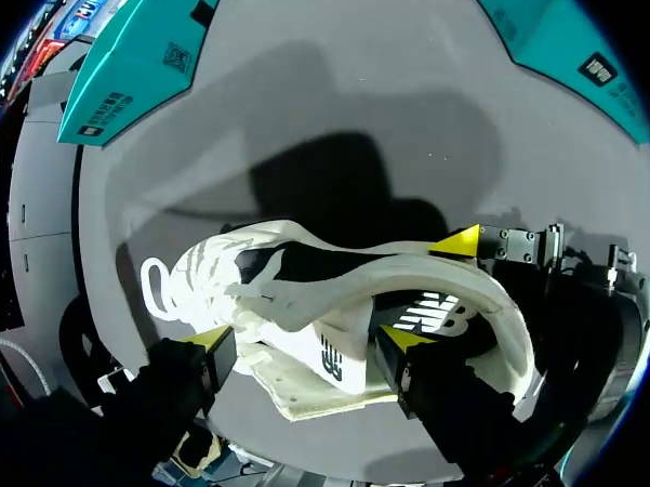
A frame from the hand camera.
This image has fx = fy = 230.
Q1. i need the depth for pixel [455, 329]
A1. 0.129 metres

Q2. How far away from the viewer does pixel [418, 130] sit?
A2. 0.163 metres

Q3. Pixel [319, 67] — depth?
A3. 0.177 metres

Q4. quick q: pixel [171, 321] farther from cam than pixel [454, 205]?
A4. Yes

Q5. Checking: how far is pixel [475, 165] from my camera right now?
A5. 0.153 metres

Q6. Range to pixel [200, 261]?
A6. 0.167 metres

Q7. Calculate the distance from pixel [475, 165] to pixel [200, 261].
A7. 0.241 metres

